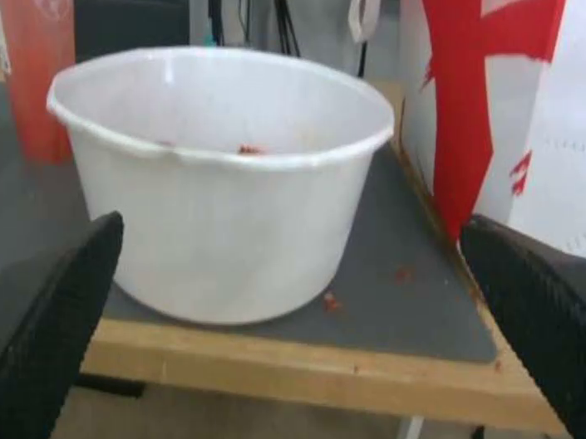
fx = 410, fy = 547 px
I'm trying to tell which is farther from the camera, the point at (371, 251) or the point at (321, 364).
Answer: The point at (371, 251)
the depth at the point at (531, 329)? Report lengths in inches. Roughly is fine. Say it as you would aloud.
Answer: Four inches
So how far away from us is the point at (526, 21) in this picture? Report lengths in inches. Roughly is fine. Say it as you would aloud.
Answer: Ten inches
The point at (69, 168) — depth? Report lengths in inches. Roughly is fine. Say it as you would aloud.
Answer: Fifteen inches
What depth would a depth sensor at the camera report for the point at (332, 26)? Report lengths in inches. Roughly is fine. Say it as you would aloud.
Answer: One hundred seventeen inches
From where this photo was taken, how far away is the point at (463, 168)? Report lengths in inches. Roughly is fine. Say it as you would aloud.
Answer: Thirteen inches
